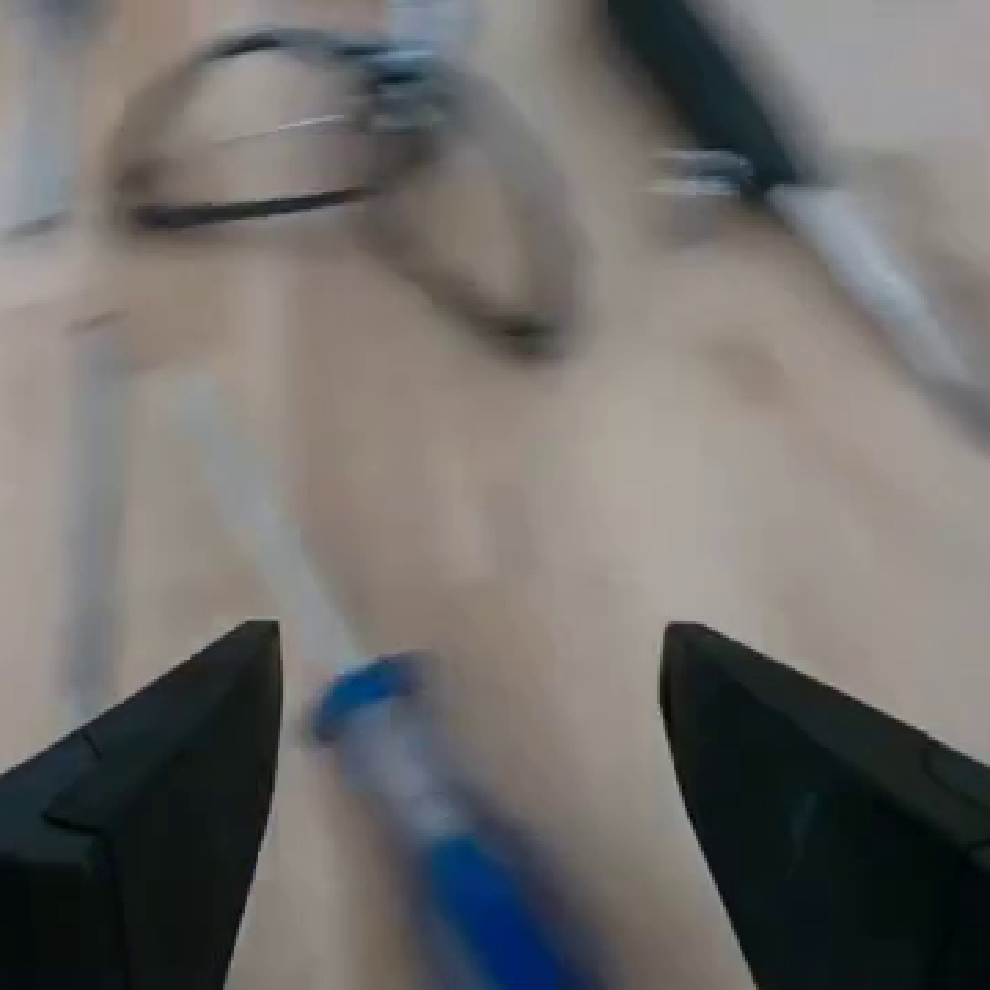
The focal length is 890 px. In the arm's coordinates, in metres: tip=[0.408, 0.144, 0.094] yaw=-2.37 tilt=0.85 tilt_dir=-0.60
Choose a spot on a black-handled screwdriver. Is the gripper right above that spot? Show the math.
Black-handled screwdriver: at (702, 56)
Spot straight below the gripper: (536, 780)
Offset right in the image ~ 0.060 m
Offset up in the image ~ 0.185 m
Image right, in the arm's axes = (cos(yaw), sin(yaw)) = (cos(-2.37), sin(-2.37)) = (-0.717, -0.697)
Image up, in the arm's axes = (-sin(yaw), cos(yaw)) = (0.697, -0.717)
Move = offset right * image right + offset up * image up = 0.060 * (-0.717, -0.697) + 0.185 * (0.697, -0.717) = (0.086, -0.174) m
Target = tip + move = (0.408, 0.144) + (0.086, -0.174) = (0.494, -0.030) m
Length of the move = sqrt(0.086**2 + (-0.174)**2) = 0.194 m
Lined up (within 0.02 m)? 0.194 >= 0.02, so no
